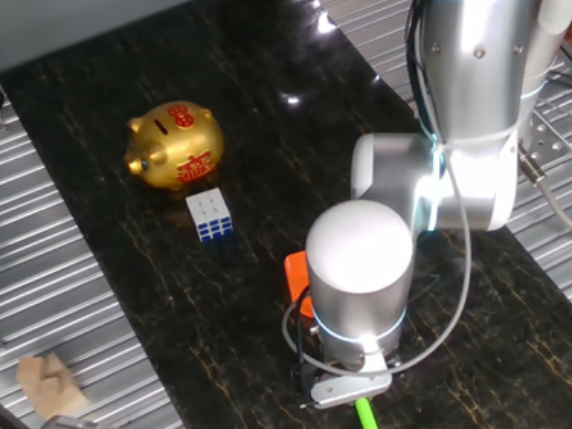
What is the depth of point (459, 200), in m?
0.689
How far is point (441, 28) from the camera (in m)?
0.619
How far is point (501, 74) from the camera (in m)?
0.630
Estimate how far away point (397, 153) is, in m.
0.689
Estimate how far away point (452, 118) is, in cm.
65.7
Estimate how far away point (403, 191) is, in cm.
65.5
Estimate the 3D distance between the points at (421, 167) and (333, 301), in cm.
15.9
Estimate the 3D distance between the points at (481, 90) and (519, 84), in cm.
4.4
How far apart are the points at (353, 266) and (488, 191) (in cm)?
18.5
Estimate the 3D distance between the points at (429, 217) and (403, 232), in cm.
11.0
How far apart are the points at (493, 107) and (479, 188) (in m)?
0.080
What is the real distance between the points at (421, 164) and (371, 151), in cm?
5.1
